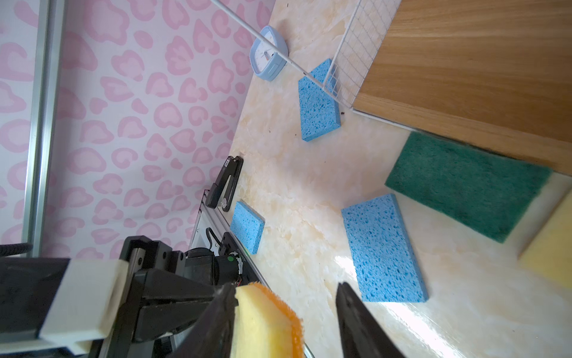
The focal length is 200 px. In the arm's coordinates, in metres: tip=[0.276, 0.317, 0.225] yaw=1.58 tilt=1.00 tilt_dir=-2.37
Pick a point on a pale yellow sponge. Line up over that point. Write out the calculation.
Pale yellow sponge: at (267, 336)
Going straight down, the gripper lands at: (417, 251)
Offset right in the picture ≈ -0.013 m
Offset up in the picture ≈ -0.021 m
Picture right, in the arm's axes = (cos(yaw), sin(yaw)) = (cos(1.58), sin(1.58)) = (-0.009, 1.000)
Picture up, in the arm's axes = (-sin(yaw), cos(yaw)) = (-1.000, -0.009)
Move = offset right · picture right + offset up · picture up = -0.013 · (-0.009, 1.000) + (-0.021) · (-1.000, -0.009) = (0.021, -0.013) m
Goal = tip + move = (0.276, 0.317) + (0.021, -0.013) = (0.297, 0.304) m
Length of the move = √(0.021² + (-0.013)²) = 0.025 m
Lined up already (within 0.02 m)? 0.025 ≥ 0.02, so no
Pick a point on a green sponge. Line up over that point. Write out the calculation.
Green sponge: at (481, 187)
Going straight down, the gripper lands at: (417, 251)
Offset right in the picture ≈ 0.065 m
Offset up in the picture ≈ 0.064 m
Picture right, in the arm's axes = (cos(yaw), sin(yaw)) = (cos(1.58), sin(1.58)) = (-0.009, 1.000)
Picture up, in the arm's axes = (-sin(yaw), cos(yaw)) = (-1.000, -0.009)
Move = offset right · picture right + offset up · picture up = 0.065 · (-0.009, 1.000) + 0.064 · (-1.000, -0.009) = (-0.065, 0.064) m
Goal = tip + move = (0.276, 0.317) + (-0.065, 0.064) = (0.211, 0.381) m
Length of the move = √((-0.065)² + 0.064²) = 0.091 m
Lined up already (within 0.02 m)? 0.091 ≥ 0.02, so no
